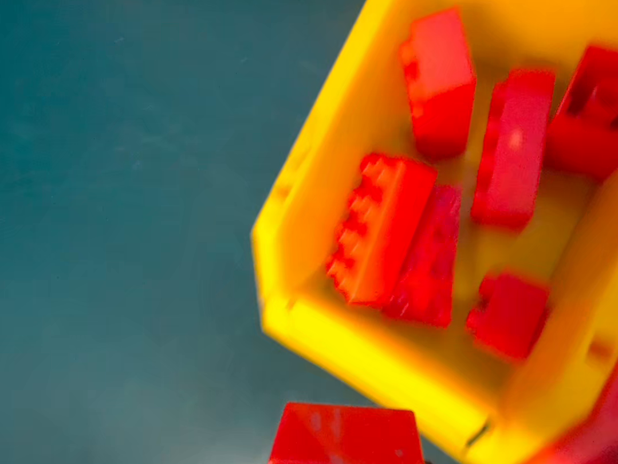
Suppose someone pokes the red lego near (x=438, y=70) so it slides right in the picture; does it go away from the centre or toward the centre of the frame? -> Away from the centre.
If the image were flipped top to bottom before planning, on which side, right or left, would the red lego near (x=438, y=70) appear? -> Right.
